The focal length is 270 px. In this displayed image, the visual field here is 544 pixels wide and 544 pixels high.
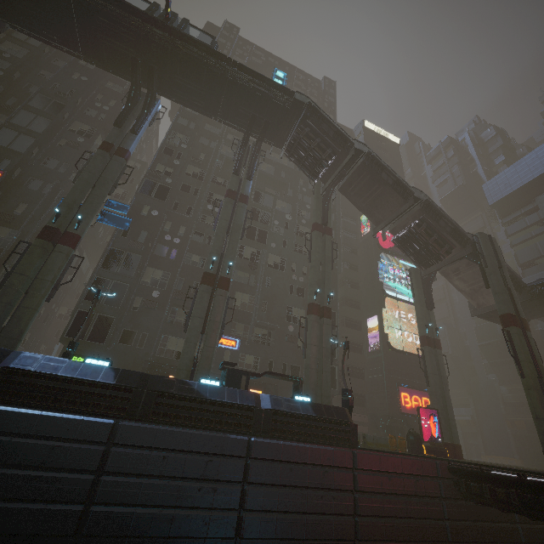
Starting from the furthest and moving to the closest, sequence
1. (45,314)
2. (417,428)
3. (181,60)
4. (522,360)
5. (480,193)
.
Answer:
(480,193)
(45,314)
(417,428)
(181,60)
(522,360)

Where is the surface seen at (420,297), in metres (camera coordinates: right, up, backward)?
(15.92, -2.69, -29.19)

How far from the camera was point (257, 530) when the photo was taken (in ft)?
38.5

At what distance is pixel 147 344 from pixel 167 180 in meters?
17.3

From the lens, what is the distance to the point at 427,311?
28938 millimetres

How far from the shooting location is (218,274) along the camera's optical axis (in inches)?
852

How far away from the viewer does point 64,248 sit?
1767 centimetres

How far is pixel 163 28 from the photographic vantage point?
21.8 m

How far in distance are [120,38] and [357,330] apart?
125 feet

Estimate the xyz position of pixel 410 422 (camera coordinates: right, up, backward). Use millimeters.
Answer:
(14769, -16034, -28906)

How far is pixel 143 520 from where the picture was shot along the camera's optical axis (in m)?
10.5

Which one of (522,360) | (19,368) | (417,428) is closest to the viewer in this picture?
(19,368)

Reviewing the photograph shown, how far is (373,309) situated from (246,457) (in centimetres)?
2667

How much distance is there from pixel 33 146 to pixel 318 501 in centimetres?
3611

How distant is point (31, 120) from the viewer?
26.9 m

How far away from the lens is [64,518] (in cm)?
976

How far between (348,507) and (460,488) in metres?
7.58

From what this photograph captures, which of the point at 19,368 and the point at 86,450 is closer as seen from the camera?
the point at 86,450

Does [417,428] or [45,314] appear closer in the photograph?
[417,428]

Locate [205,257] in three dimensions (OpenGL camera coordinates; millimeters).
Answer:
(-7141, 1501, -29109)

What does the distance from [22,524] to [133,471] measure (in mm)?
3461

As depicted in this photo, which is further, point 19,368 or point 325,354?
point 325,354

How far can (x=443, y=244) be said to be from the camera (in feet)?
84.6
